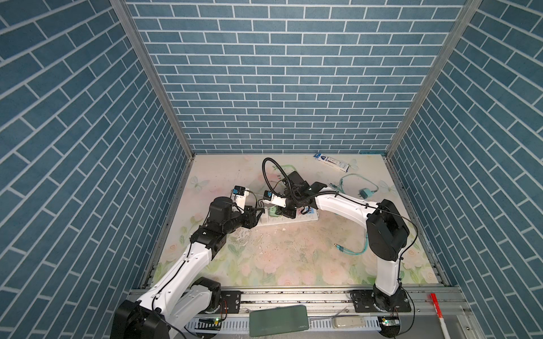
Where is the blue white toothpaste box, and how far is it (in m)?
(334, 163), 1.178 m
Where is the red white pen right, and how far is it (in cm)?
(434, 298), 75.4 cm
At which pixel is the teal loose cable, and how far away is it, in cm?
(342, 248), 87.9 cm
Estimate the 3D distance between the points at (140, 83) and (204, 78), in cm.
25.0
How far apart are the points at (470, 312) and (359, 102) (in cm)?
93.4
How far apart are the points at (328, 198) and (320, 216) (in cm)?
38.9
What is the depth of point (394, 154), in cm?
125.3
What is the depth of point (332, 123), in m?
1.119
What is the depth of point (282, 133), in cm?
117.0
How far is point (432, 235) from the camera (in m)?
0.928
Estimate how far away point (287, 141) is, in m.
1.214
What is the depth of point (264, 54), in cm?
84.9
